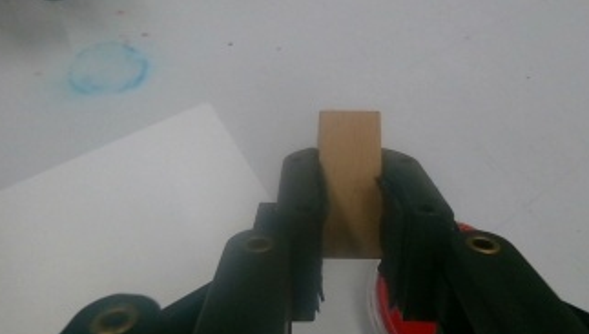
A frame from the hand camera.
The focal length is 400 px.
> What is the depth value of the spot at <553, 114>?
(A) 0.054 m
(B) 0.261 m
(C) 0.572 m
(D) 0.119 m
(B)
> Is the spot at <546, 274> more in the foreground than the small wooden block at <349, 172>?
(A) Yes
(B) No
(B)
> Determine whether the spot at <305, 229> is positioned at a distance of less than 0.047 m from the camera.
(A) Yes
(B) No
(B)
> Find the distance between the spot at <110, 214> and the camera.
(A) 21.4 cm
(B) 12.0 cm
(A)
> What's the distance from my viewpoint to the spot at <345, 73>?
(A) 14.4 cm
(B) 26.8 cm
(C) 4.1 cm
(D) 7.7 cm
(B)
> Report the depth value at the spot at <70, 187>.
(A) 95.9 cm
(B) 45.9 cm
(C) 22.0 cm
(C)
